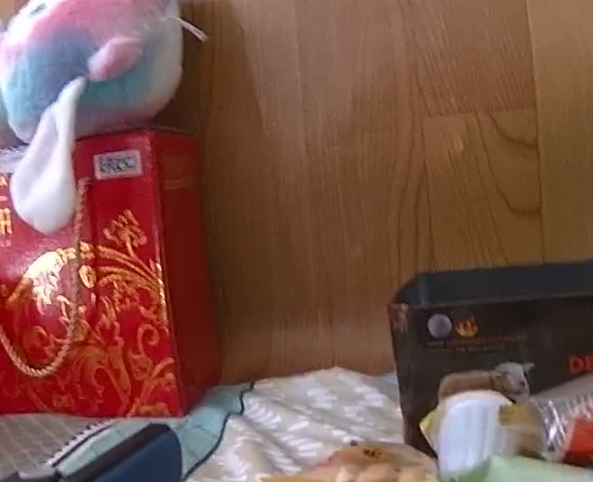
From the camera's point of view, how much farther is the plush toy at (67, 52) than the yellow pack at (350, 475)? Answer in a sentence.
From the camera, the plush toy at (67, 52) is more distant than the yellow pack at (350, 475) by 6.3 inches.
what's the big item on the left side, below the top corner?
It's a red gift bag or box with gold floral patterns and a rope handle.
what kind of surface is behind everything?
It's a brown wood-grain surface made of planks or panels.
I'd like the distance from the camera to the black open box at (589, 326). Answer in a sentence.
From the look of it, the black open box at (589, 326) is 11.4 inches from the camera.
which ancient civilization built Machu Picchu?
The Inca
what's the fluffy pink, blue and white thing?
It's a plush toy with a long floppy white ear.
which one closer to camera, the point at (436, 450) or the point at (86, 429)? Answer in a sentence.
Between the point at (86, 429) and the point at (436, 450), the nearer to the camera turns out to be the point at (436, 450).
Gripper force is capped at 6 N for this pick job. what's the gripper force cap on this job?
The gripper force is capped at 6 N.
